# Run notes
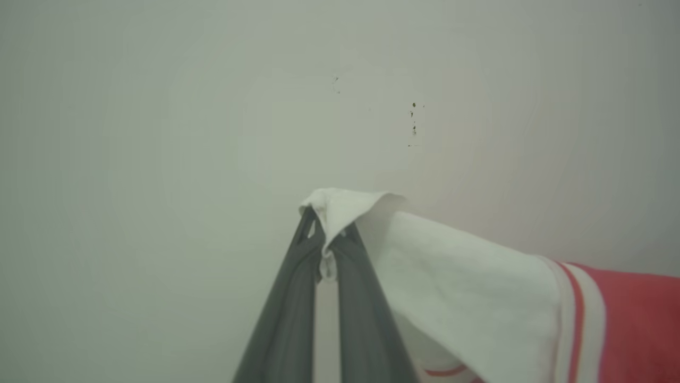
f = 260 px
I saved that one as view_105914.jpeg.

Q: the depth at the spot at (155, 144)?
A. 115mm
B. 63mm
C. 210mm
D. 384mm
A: C
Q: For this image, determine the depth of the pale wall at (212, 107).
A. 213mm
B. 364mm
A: A
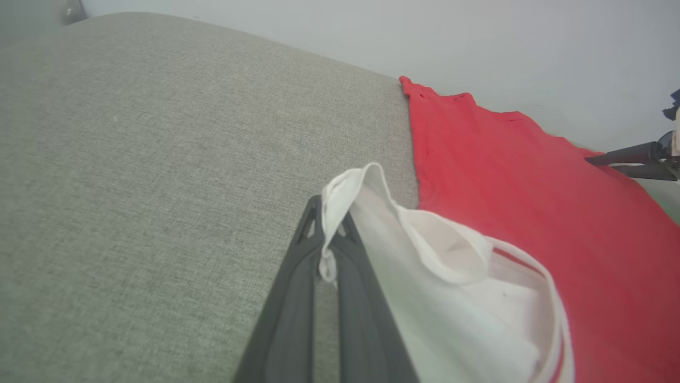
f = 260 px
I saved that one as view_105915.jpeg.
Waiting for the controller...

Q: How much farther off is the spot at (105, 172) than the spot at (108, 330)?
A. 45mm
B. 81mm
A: A
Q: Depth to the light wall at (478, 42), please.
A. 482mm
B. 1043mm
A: A
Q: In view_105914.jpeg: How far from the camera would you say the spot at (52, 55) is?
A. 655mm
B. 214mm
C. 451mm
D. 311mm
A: B
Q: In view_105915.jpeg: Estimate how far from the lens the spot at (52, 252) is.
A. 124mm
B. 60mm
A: A
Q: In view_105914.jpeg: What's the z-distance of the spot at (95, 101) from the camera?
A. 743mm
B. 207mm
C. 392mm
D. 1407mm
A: B
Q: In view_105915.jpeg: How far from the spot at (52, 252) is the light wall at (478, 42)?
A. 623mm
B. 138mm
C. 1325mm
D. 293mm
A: A
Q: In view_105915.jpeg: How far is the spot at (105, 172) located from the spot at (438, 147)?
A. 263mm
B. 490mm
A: A
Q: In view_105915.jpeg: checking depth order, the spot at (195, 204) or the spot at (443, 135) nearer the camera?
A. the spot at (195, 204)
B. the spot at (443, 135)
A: A
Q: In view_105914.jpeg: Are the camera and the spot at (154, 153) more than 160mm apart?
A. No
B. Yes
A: B
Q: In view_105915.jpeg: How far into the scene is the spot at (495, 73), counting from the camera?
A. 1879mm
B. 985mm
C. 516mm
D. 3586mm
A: C
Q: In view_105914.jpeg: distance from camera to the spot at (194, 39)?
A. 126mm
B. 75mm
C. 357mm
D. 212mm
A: D
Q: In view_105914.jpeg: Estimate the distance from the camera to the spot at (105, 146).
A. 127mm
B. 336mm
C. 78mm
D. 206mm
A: D
